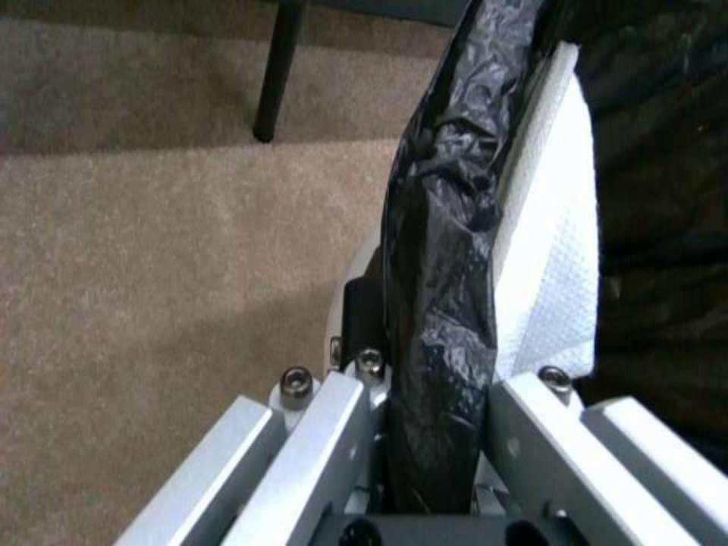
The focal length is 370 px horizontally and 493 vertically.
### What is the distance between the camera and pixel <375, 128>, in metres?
0.58 metres.

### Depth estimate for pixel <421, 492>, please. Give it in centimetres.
9 centimetres.

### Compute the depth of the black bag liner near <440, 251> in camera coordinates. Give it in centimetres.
9 centimetres.

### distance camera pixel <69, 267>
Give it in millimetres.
359 millimetres.

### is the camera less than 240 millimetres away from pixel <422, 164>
Yes.

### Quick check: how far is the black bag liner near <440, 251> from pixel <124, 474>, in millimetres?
371 millimetres.

